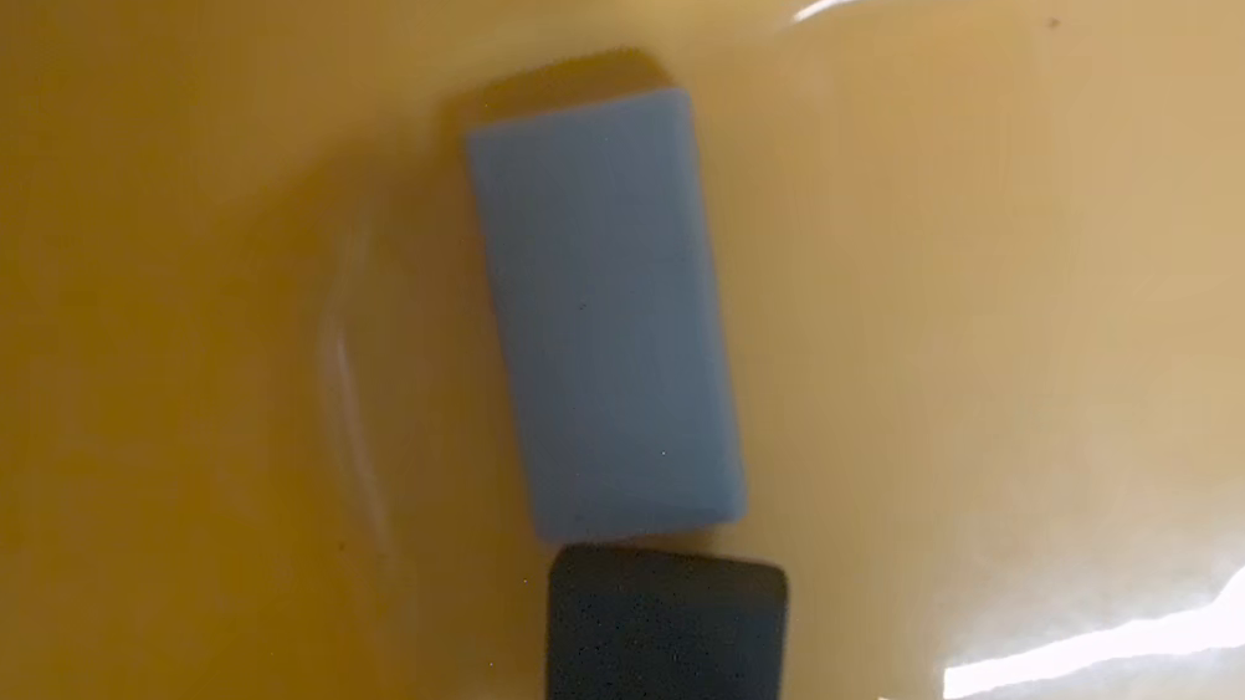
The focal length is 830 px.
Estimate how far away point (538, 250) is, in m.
0.089
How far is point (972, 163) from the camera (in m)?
0.090
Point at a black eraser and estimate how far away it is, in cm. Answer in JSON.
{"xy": [661, 698], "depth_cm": 8.1}
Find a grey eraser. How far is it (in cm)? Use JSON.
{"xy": [603, 315], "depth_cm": 8.9}
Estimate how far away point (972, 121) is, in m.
0.089
